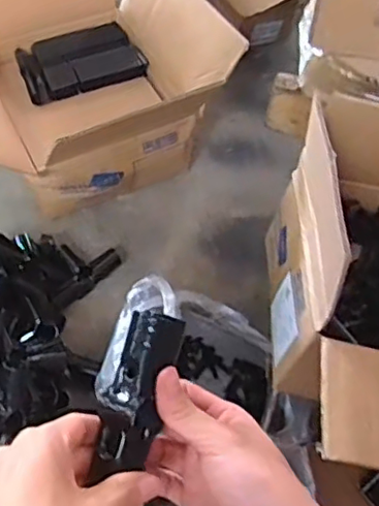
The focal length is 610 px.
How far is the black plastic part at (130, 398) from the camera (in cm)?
40.0
